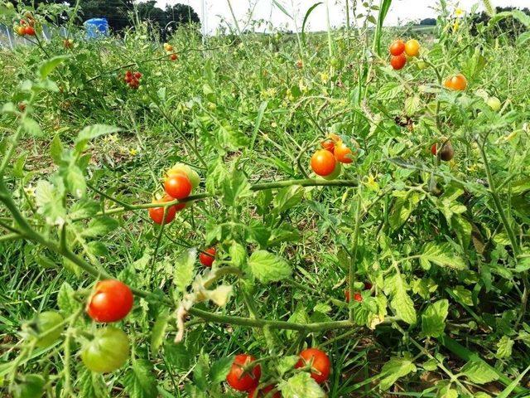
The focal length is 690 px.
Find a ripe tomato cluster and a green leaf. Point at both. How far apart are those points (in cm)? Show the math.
Ripe tomato cluster: pixel (253, 372), depth ≈ 46.8 cm
Green leaf: pixel (400, 298), depth ≈ 48.6 cm
Difference across the image ≈ 11.3 cm
Depth difference = 48.6 - 46.8 = 1.8 cm
Total distance = sqrt(difference across the image^2 + depth difference^2) = sqrt(11.3^2 + 1.8^2) = 11.4 cm
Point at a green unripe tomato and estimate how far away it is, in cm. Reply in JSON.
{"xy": [106, 350], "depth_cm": 36.9}
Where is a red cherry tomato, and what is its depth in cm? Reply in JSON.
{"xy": [110, 301], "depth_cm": 36.7}
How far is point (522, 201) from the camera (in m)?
0.522
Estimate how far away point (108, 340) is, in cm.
37.2
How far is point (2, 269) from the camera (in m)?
0.685
